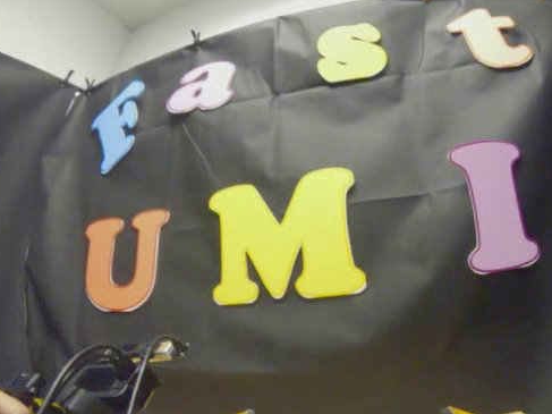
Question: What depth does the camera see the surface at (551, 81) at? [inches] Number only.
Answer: 25.6

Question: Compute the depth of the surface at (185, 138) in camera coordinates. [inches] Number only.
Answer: 40.8

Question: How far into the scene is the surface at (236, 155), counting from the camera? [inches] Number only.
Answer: 37.1

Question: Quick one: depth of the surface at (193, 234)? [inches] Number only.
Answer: 34.8

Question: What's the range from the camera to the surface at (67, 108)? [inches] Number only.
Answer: 54.7

